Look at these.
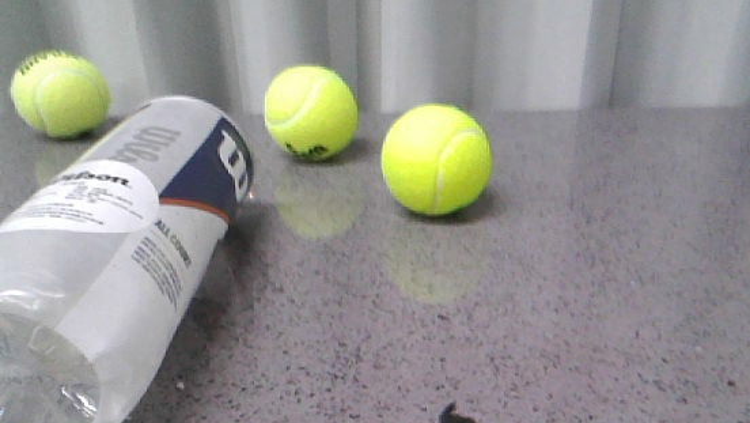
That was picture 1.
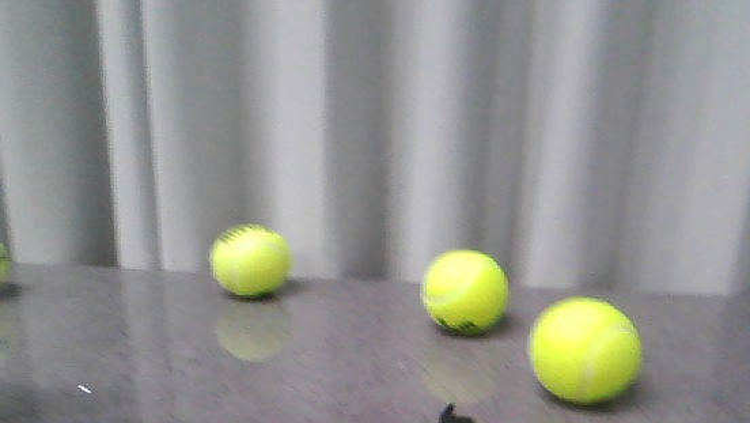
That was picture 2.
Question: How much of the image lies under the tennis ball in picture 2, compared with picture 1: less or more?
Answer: less

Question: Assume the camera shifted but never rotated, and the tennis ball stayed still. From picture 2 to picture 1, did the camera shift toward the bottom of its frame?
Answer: yes

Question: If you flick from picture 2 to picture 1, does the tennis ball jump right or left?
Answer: left

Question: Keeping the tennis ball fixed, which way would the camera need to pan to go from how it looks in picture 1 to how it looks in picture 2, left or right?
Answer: left

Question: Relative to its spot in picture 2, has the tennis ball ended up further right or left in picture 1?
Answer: left

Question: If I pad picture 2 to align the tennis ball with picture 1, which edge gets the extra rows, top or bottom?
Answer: bottom

